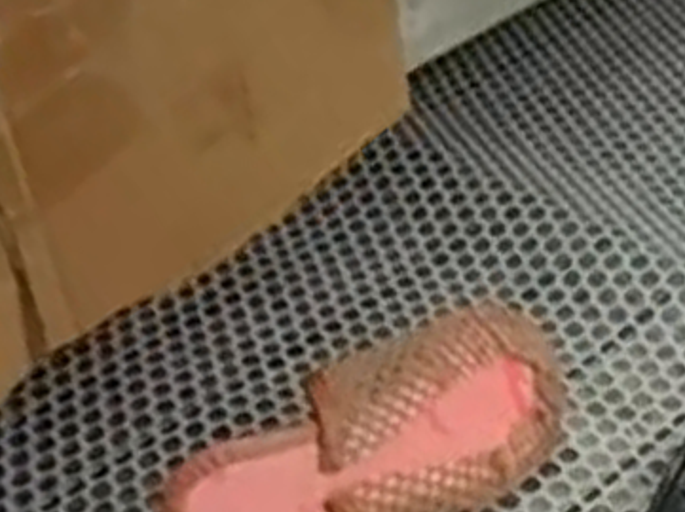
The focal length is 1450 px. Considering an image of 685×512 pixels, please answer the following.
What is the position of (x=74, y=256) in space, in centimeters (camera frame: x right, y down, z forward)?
(-11.7, 0.0, 64.1)

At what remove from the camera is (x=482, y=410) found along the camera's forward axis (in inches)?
28.09

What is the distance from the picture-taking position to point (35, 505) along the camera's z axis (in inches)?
29.51

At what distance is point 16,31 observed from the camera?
1.891 feet

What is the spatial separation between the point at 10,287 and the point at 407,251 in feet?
1.070

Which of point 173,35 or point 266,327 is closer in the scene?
point 173,35

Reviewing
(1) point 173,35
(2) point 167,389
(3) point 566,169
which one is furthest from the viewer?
(3) point 566,169

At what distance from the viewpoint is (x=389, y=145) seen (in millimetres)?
953

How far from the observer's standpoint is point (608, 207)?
2.963ft

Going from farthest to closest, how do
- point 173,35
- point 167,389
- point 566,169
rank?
point 566,169 > point 167,389 > point 173,35

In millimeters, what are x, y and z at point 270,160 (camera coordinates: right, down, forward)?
(-36, -48, 721)

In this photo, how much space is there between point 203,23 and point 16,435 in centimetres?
27.1

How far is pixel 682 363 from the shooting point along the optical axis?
0.790 m

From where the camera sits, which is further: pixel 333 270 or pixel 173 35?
pixel 333 270

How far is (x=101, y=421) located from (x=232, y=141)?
0.190 m

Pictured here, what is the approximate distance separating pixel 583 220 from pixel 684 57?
23.6cm

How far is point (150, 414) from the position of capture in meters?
0.796

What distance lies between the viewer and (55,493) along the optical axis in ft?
2.476

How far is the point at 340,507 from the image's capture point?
66.1 centimetres

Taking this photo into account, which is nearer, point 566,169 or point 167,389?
point 167,389

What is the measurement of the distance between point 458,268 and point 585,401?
137 mm

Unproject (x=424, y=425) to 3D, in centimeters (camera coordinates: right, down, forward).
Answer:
(3.9, 8.1, 69.4)

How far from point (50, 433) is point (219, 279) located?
5.68 inches
